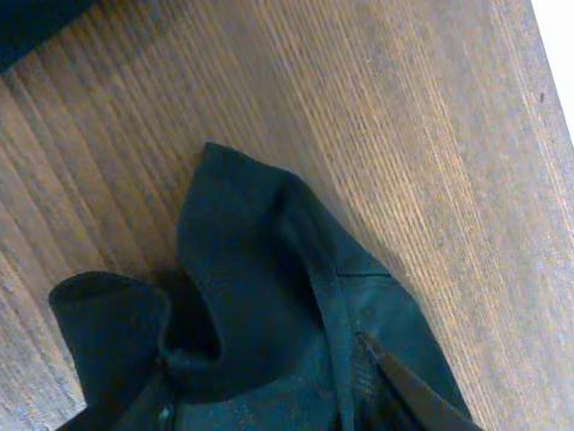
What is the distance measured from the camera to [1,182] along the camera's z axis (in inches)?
3.77

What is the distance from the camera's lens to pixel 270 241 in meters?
0.131

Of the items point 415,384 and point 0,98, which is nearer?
point 415,384

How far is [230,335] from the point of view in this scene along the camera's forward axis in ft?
0.399

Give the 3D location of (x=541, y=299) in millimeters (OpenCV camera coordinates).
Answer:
(129, 43, 201)

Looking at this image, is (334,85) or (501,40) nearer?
(334,85)

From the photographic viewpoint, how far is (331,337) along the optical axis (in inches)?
5.45

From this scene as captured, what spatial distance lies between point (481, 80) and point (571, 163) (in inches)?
3.10

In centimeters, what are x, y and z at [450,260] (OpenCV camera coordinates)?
(7.0, 1.9, 17.0)

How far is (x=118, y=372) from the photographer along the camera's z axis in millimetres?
103

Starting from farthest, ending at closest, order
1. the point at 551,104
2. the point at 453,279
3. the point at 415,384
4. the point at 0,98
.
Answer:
1. the point at 551,104
2. the point at 453,279
3. the point at 0,98
4. the point at 415,384

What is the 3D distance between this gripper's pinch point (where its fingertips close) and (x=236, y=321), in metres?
0.030

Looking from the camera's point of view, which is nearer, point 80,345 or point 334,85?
point 80,345

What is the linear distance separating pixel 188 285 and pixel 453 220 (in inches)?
4.60

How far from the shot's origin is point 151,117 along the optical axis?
11.3 cm

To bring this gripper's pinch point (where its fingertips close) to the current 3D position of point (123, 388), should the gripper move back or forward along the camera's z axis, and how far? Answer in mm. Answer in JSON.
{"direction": "back", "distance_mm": 30}

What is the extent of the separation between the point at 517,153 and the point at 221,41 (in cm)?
15.1

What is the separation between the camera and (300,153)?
136mm

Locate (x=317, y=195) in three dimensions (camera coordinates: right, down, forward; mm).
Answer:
(11, -7, 139)

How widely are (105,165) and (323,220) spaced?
0.244 ft

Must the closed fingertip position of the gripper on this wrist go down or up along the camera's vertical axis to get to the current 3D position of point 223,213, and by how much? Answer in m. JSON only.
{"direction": "up", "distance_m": 0.034}

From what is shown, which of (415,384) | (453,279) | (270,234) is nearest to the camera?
(415,384)

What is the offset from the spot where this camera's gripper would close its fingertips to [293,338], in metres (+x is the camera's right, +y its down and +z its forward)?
(0.007, 0.008, 0.036)

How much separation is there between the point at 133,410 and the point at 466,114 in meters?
0.172

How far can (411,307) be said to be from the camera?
6.30 inches

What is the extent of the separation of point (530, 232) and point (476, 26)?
0.102 meters

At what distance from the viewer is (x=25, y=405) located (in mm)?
99
